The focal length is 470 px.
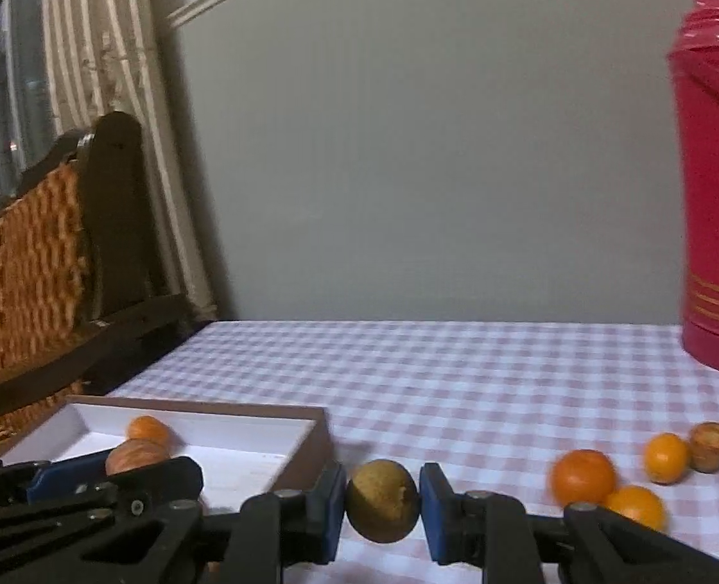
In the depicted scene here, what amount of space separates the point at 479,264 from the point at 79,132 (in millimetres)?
735

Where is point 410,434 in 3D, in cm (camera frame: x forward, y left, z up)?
(36.2, -4.0, -11.1)

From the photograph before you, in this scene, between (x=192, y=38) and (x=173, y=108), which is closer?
(x=192, y=38)

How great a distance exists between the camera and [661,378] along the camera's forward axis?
1.158 feet

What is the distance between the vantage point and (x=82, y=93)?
74.0cm

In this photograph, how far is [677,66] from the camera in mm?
315

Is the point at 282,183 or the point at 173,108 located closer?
the point at 282,183

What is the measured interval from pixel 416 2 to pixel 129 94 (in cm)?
50.1

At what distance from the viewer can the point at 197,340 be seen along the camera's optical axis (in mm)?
706

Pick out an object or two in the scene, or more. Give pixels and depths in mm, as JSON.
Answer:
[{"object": "brown nut-like fruit", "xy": [707, 446], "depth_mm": 229}, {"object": "woven chair", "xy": [16, 285], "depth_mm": 836}, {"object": "small greenish-brown round fruit", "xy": [382, 501], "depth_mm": 120}]

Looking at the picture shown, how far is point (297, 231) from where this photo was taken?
0.704 metres

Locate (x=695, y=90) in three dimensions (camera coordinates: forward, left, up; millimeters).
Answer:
(300, -272, 180)

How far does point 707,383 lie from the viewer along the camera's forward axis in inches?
12.77

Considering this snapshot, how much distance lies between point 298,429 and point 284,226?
16.95 inches

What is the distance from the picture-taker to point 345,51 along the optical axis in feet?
1.897

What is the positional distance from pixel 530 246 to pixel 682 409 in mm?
277

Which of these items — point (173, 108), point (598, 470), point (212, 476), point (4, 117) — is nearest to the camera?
point (598, 470)

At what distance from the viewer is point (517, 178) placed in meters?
0.521
